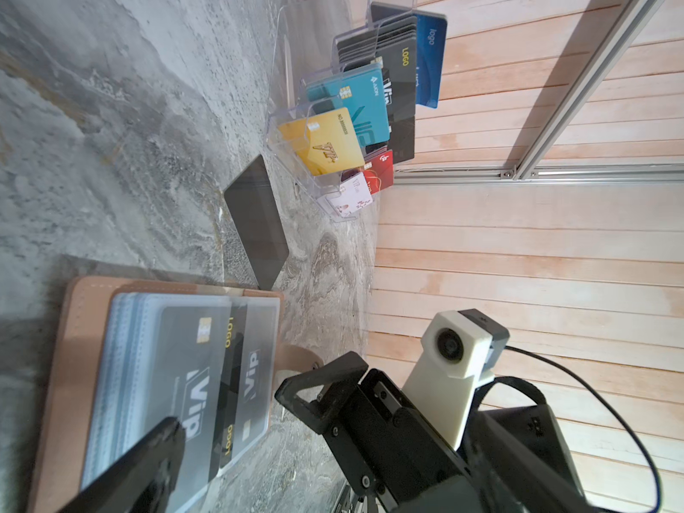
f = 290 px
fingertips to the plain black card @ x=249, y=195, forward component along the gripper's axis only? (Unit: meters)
0.130 m
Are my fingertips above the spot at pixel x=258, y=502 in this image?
yes
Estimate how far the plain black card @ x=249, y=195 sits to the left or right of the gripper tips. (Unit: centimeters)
left 4.5 cm
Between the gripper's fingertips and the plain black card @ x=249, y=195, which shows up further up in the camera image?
the plain black card @ x=249, y=195
